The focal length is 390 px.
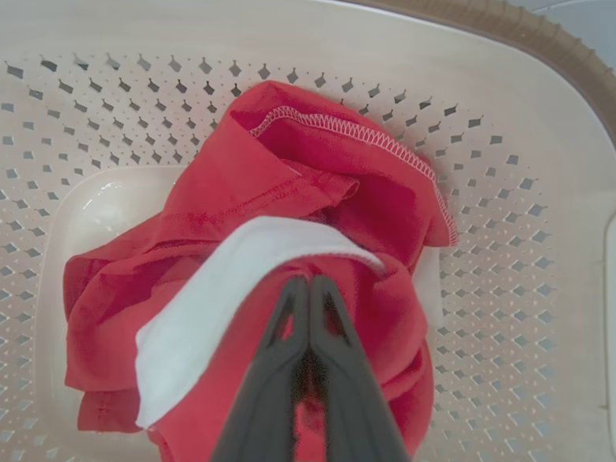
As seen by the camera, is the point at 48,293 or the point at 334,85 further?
the point at 48,293

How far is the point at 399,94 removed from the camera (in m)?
0.17

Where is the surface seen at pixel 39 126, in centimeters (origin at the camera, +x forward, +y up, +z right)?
(21.8, 5.8, -15.1)

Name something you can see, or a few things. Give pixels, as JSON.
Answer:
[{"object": "clothes", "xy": [294, 177]}]

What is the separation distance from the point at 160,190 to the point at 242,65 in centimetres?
11.8

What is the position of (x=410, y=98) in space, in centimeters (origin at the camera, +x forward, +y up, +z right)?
(16.9, 5.7, 4.4)

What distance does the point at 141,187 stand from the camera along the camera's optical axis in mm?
261

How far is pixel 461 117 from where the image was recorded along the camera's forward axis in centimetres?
16.4

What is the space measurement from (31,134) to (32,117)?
0.01 meters

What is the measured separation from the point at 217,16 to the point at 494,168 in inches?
5.05

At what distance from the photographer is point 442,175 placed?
0.18m

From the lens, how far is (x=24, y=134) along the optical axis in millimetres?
218

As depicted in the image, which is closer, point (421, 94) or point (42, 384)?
point (421, 94)

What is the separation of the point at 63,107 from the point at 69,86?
20 mm

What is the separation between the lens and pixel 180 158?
25.3cm

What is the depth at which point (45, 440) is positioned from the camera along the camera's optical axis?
20.7cm

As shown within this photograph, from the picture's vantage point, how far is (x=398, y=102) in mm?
173
